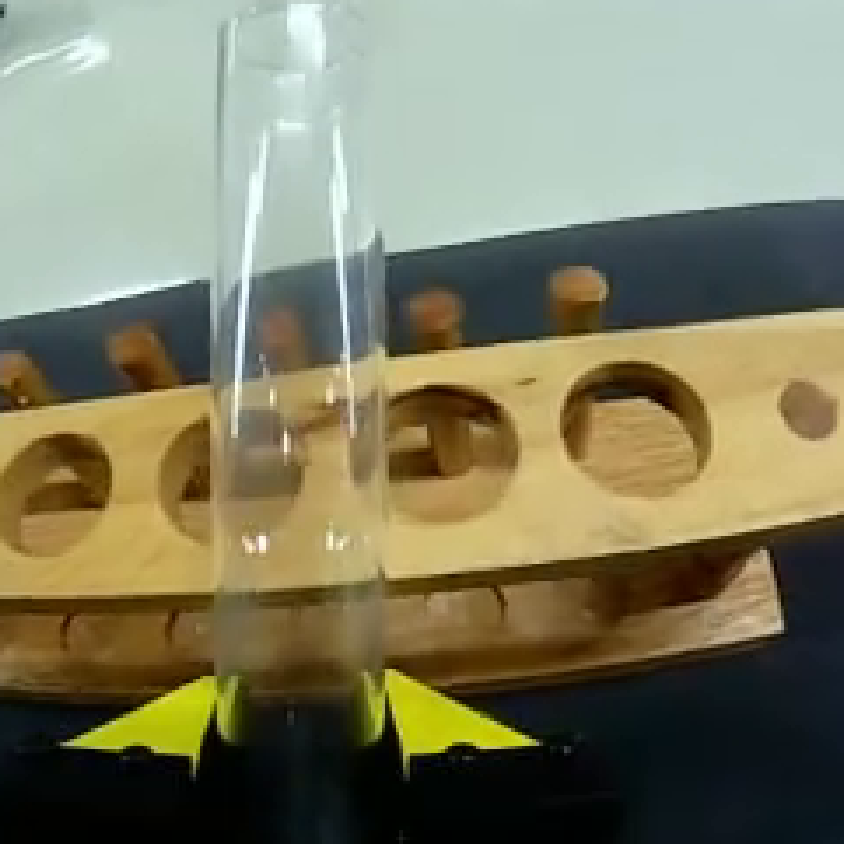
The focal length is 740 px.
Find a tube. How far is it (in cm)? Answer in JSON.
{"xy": [302, 246], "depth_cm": 10.7}
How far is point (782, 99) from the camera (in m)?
1.447
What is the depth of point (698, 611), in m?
0.147
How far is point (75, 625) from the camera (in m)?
0.176
